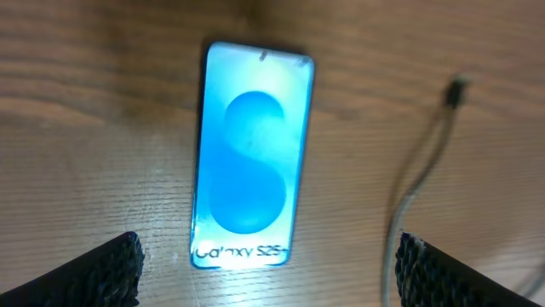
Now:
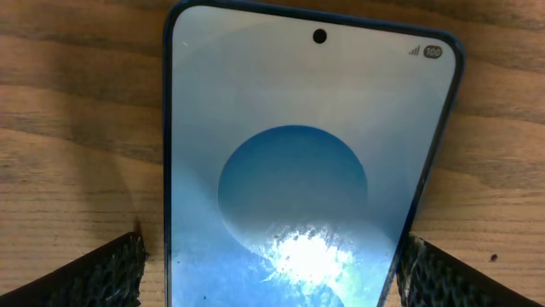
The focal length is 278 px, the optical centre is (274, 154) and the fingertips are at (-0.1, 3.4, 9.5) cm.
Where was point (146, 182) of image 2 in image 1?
[190, 121]
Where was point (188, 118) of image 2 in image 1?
[212, 89]
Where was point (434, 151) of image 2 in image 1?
[309, 103]
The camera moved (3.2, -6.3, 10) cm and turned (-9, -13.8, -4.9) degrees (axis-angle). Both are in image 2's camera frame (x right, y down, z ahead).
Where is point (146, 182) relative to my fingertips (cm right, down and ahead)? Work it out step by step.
Match in image 1: (190, 121)
Lens distortion: small
Corrected for the turn = (190, 121) rotated by (9, 13.8, 4.9) degrees = (263, 73)
Disparity in x = 263 - 146 = 117 px
Pixels from centre = 263 - 274 = -11 px
Depth = (focal length * move right - pixels from centre * move ahead) / disparity = (278 * 3.2 - (-11) * 10) / 117 = (889.6 - (-110)) / 117 = 999.6 / 117 = 8.5 cm
Right of the camera = (x - centre x) * depth / focal length = (146 - 274) * 8.5 / 278 = -3.9 cm
Down from the camera = (y - centre y) * depth / focal length = (182 - 154) * 8.5 / 278 = 0.9 cm
From the fingertips = (right, down, depth) - fingertips = (-3.9, 0.9, 8.5) - (-0.1, 3.4, 9.5) = (-3.8, -2.5, -1.0) cm
If I closed now, would that point be between the fingertips? no
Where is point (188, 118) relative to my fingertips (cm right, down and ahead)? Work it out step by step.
Match in image 1: (212, 89)
Lens distortion: small
Corrected for the turn = (212, 89) rotated by (9, 13.8, 4.9) degrees = (286, 40)
Disparity in x = 286 - 188 = 98 px
Pixels from centre = 286 - 274 = 12 px
Depth = (focal length * move right - pixels from centre * move ahead) / disparity = (278 * 3.2 - 12 * 10) / 98 = (889.6 - 120) / 98 = 769.6 / 98 = 7.9 cm
Right of the camera = (x - centre x) * depth / focal length = (188 - 274) * 7.9 / 278 = -2.4 cm
Down from the camera = (y - centre y) * depth / focal length = (118 - 154) * 7.9 / 278 = -1.0 cm
From the fingertips = (right, down, depth) - fingertips = (-2.4, -1.0, 7.9) - (-0.1, 3.4, 9.5) = (-2.3, -4.4, -1.6) cm
If I closed now, would that point be between the fingertips? no
